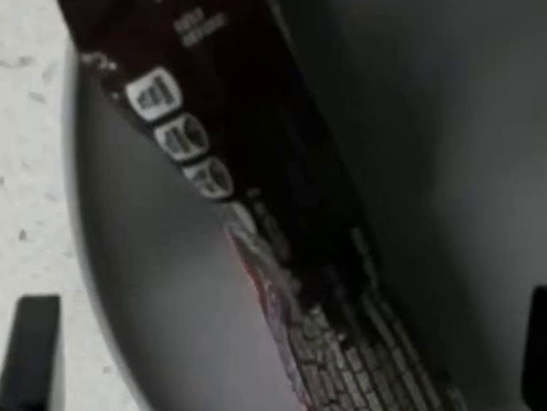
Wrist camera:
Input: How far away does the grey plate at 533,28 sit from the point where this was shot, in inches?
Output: Roughly 7.3in.
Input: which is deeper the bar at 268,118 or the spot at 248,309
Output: The spot at 248,309.
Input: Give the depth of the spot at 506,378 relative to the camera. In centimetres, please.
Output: Roughly 22.1cm.
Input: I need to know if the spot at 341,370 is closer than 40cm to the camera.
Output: Yes.
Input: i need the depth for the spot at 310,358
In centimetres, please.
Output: Roughly 18.6cm.
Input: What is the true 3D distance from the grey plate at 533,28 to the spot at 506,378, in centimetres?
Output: Roughly 7.8cm.
